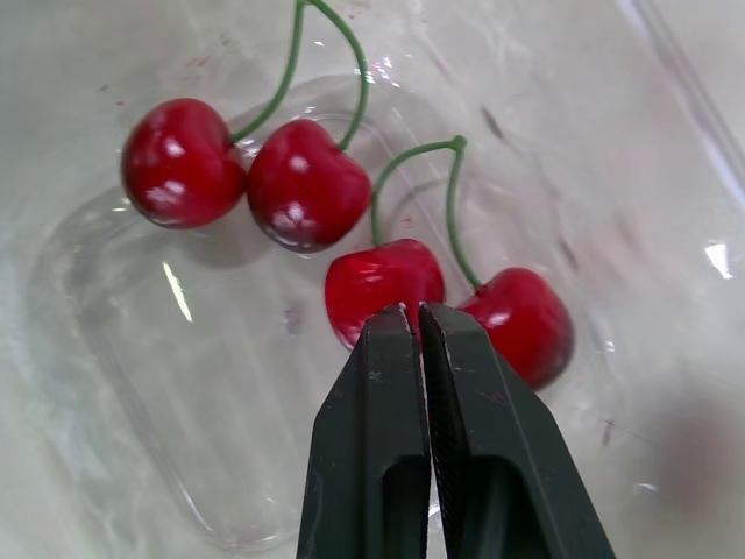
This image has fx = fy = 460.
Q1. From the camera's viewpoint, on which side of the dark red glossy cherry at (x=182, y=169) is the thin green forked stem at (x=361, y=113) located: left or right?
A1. right

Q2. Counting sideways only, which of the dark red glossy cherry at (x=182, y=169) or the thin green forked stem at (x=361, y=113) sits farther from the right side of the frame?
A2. the dark red glossy cherry

